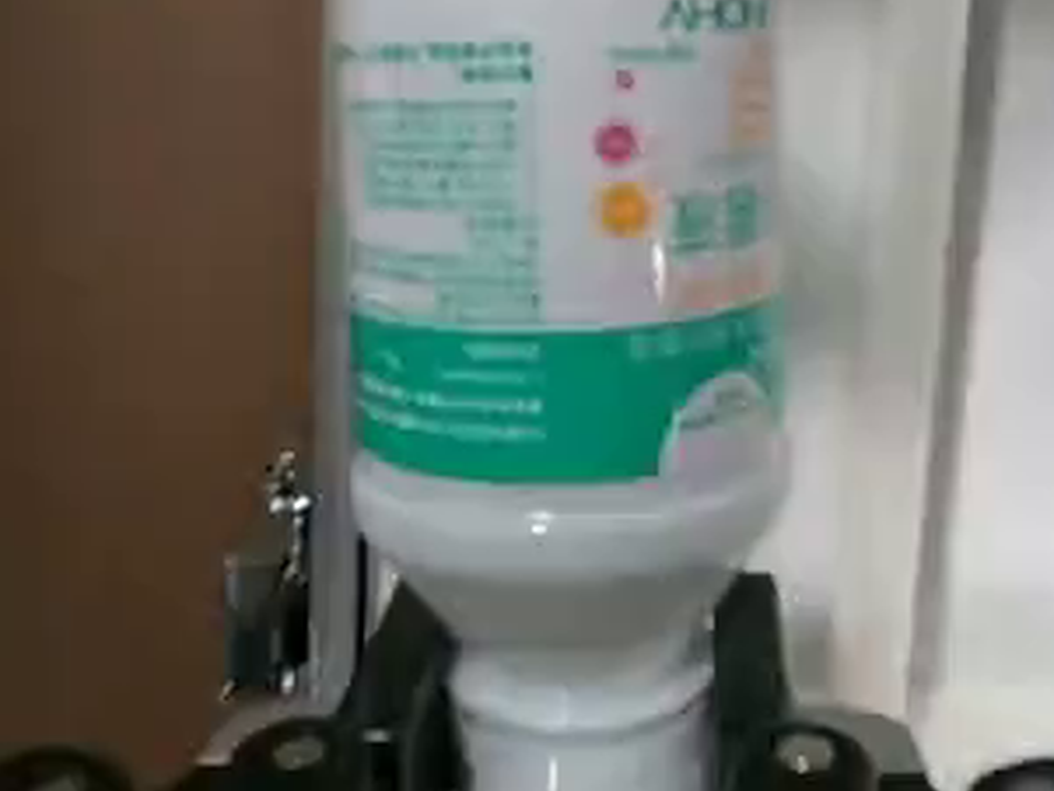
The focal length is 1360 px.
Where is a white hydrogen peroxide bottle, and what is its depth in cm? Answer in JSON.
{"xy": [555, 33], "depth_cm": 11.8}
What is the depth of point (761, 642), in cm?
13.3
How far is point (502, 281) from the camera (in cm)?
12.0
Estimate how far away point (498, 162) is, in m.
0.119
